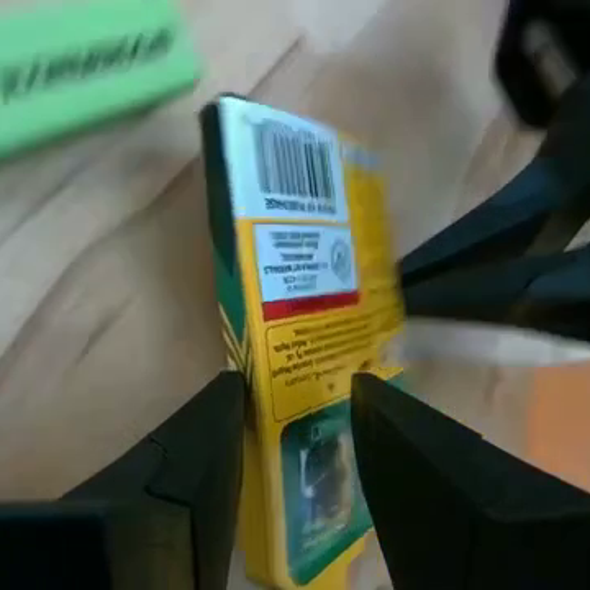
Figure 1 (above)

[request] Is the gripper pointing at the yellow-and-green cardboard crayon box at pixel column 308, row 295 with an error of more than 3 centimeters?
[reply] no
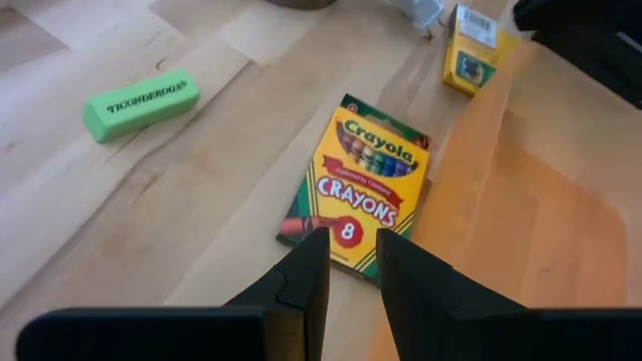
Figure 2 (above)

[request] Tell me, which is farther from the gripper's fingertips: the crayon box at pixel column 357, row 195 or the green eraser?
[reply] the green eraser
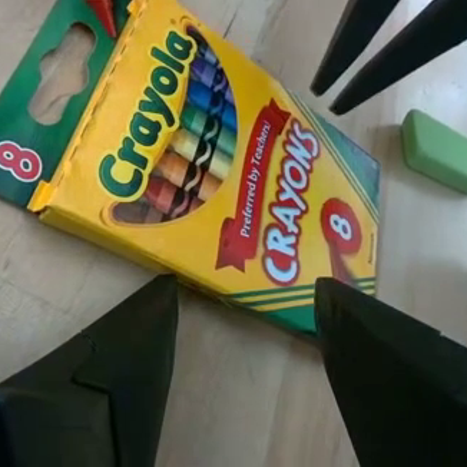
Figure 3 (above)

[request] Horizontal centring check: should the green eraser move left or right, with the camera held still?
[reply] left
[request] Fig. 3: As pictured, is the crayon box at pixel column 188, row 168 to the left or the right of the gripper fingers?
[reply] left
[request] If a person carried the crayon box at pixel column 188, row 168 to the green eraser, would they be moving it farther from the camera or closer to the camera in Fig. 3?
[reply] farther
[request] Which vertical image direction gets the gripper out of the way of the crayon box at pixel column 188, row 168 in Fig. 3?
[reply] down
